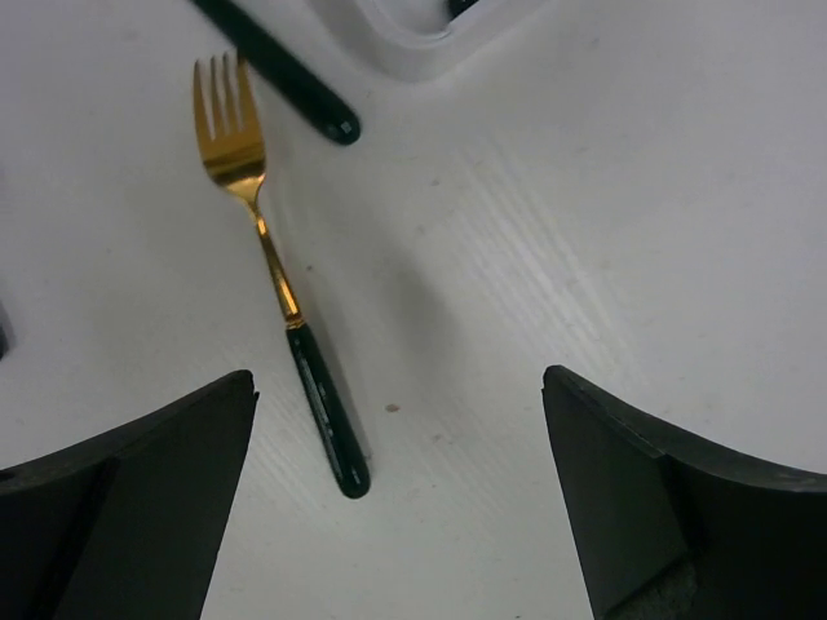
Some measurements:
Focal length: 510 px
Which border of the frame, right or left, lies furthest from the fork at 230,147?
right
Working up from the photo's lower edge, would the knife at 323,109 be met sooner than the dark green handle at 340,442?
no
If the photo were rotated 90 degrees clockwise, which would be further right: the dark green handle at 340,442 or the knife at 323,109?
the knife
